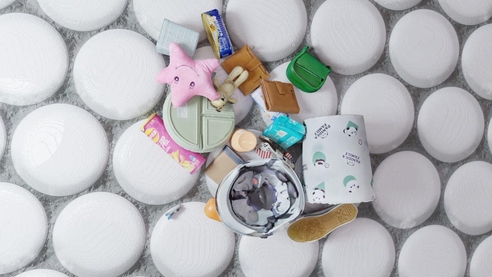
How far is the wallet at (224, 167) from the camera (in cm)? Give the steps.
Opposite edges: (235, 151), (211, 179)
Real size across the line of sight: about 11.7 cm
Size in pixels = sqrt((235 - 211)^2 + (179 - 151)^2) = 37 px
Focal length: about 350 px
Depth = focal length * real size / size in pixels = 350 * 11.7 / 37 = 110.7 cm
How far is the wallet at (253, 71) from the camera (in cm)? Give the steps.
Opposite edges: (233, 53), (258, 86)
Real size across the line of sight: about 13.2 cm
Size in pixels = sqrt((258 - 233)^2 + (86 - 53)^2) = 41 px
Depth = focal length * real size / size in pixels = 350 * 13.2 / 41 = 112.7 cm
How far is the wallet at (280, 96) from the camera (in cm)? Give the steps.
Opposite edges: (261, 80), (298, 112)
Real size across the line of sight: about 15.4 cm
Size in pixels = sqrt((298 - 261)^2 + (112 - 80)^2) = 49 px
Depth = focal length * real size / size in pixels = 350 * 15.4 / 49 = 110.0 cm
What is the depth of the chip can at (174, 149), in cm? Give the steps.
Opposite edges: (146, 120), (199, 168)
Real size across the line of sight: about 21.8 cm
Size in pixels = sqrt((199 - 146)^2 + (168 - 120)^2) = 72 px
Depth = focal length * real size / size in pixels = 350 * 21.8 / 72 = 106.0 cm
